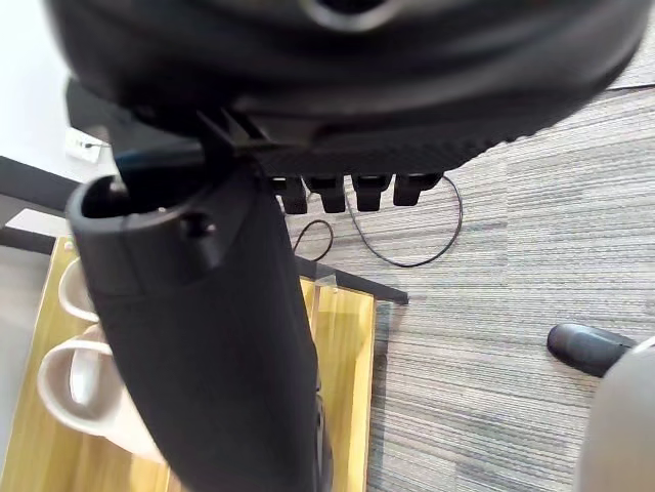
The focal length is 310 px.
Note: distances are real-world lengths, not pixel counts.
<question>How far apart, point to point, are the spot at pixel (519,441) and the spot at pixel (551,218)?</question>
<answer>I get 370mm.</answer>
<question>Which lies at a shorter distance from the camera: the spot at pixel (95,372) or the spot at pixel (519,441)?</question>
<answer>the spot at pixel (95,372)</answer>
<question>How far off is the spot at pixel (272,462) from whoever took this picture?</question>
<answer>About 62mm.</answer>
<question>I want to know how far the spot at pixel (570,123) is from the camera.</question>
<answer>Around 545mm.</answer>
